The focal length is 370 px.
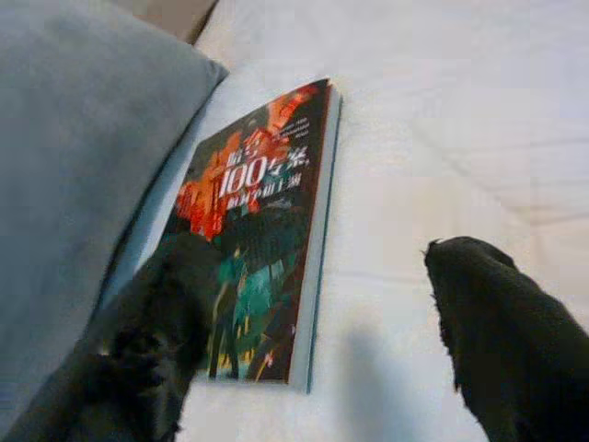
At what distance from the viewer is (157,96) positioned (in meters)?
0.367

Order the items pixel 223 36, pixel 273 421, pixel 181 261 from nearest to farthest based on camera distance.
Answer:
pixel 181 261 < pixel 273 421 < pixel 223 36

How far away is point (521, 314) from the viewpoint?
6.6 centimetres

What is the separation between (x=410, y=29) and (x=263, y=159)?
0.146m

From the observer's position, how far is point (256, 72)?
0.383 meters

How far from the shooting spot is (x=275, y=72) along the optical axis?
360mm

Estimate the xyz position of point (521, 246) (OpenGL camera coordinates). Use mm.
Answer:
(96, -11, -155)

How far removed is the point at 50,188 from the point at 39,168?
16 mm

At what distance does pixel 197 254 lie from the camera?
0.092 metres

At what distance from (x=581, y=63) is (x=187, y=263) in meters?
0.211

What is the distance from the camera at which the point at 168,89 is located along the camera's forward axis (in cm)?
37.9

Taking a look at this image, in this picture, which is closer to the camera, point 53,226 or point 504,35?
point 504,35

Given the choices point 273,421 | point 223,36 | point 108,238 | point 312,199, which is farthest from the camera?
point 223,36

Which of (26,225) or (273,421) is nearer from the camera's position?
(273,421)

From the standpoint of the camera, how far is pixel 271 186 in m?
0.247

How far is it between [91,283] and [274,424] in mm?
206

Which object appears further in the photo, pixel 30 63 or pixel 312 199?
pixel 30 63

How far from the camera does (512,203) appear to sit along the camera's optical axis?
0.545 ft

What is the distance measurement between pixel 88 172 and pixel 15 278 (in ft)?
0.308

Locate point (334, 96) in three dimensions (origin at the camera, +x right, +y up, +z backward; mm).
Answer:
(30, 88, -267)

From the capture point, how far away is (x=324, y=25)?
0.354 metres

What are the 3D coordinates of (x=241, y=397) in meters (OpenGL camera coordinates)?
(-0.027, -0.093, -0.195)

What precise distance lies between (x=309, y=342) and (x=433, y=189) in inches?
3.95
